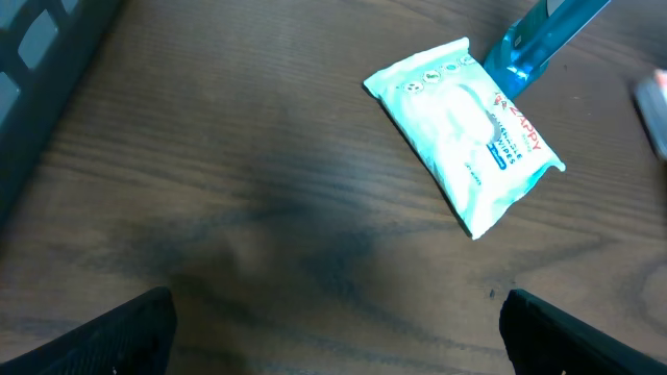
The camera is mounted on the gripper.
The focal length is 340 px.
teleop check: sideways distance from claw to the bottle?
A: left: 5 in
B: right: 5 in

B: right: 5 in

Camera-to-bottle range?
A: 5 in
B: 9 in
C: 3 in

B: 9 in

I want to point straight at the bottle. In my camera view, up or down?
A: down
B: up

B: up

